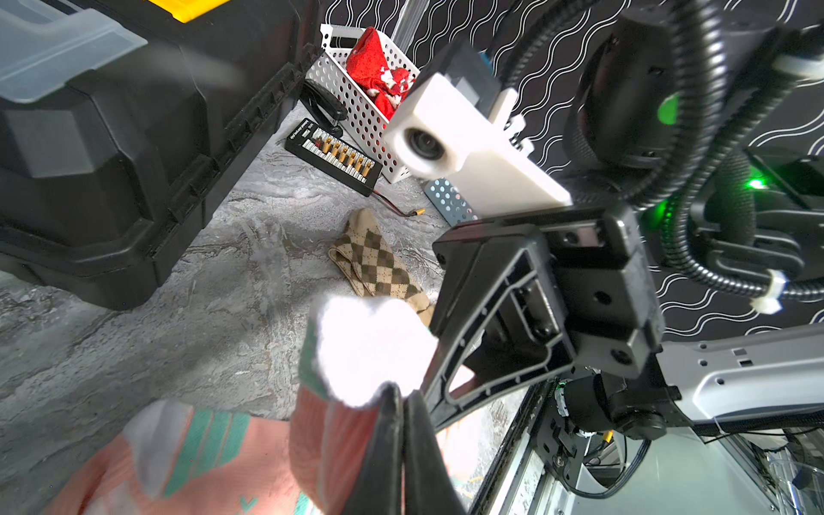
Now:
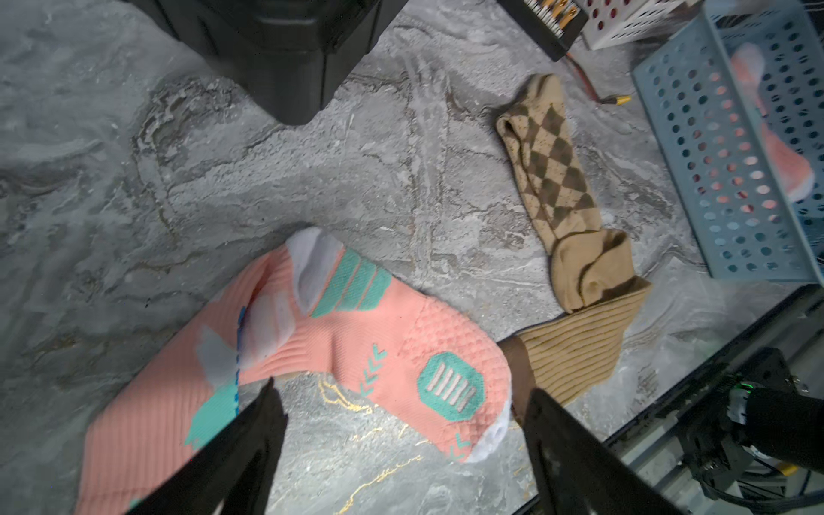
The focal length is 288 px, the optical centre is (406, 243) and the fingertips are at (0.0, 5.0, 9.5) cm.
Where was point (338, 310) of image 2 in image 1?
[193, 477]
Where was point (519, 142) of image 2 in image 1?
[349, 262]
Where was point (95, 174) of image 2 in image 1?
out of view
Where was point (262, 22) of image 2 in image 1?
[78, 262]
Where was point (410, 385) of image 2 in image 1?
out of view
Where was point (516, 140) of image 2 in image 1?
[347, 261]
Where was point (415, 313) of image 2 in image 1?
[281, 443]
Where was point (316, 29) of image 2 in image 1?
[133, 251]
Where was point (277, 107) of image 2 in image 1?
[106, 302]
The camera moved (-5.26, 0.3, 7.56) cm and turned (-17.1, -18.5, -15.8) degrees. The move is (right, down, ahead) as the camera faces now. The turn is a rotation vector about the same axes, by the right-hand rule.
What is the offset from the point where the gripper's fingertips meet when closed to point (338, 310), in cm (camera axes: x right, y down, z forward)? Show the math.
In image 1: (193, 477)
Lens distortion: small
Without the rotation = (193, 477) rotated by (17.1, 18.5, 15.8) degrees = (301, 301)
Shift in x = 301 − 338 = -37 px
Pixels from centre = 301 − 406 = -105 px
Depth = (focal length × move right − pixels from centre × move ahead) / shift = (288 × (-5.26) − (-105) × 7.56) / (-37) = (-1514.88 − (-793.8)) / (-37) = -721.08 / (-37) = 19.5 cm
Right of the camera ≈ -4.5 cm
Down from the camera ≈ 4.2 cm
Offset = (right, down, depth) − fingertips = (-4.5, 4.2, 19.5) − (0.0, 5.0, 9.5) = (-4.5, -0.8, 10.0) cm
If I closed now, would that point be between the fingertips? no
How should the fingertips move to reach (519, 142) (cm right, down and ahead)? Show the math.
In image 1: (349, 262)
Lens distortion: small
Without the rotation = (349, 262) rotated by (17.1, 18.5, 15.8) degrees = (451, 172)
Shift in x = 451 − 519 = -68 px
Pixels from centre = 451 − 406 = 45 px
Depth = (focal length × move right − pixels from centre × move ahead) / shift = (288 × (-5.26) − 45 × 7.56) / (-68) = (-1514.88 − 340.2) / (-68) = -1855.08 / (-68) = 27.3 cm
Right of the camera ≈ 10.8 cm
Down from the camera ≈ -9.0 cm
Offset = (right, down, depth) − fingertips = (10.8, -9.0, 27.3) − (0.0, 5.0, 9.5) = (10.8, -14.0, 17.8) cm
If I closed now, would that point be between the fingertips? no
